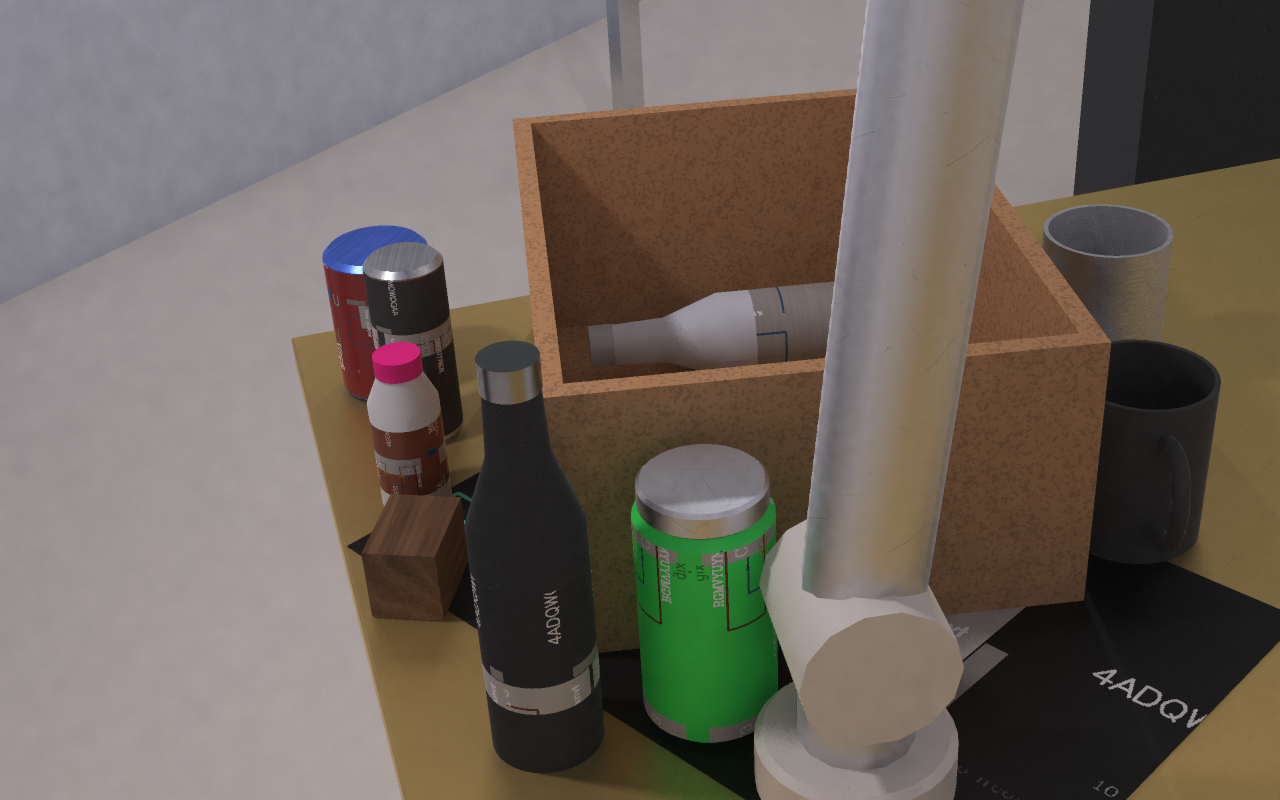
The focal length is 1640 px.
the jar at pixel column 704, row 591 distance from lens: 804 mm
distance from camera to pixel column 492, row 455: 773 mm
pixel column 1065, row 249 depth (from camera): 1089 mm
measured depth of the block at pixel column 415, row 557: 942 mm
